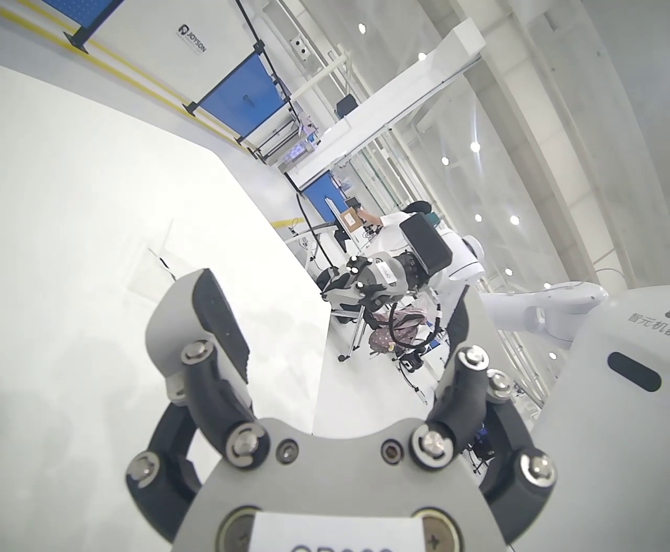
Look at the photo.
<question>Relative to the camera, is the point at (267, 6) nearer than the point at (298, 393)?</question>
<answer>no</answer>
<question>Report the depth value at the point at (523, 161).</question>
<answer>368cm</answer>
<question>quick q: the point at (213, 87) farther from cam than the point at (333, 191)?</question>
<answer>no</answer>
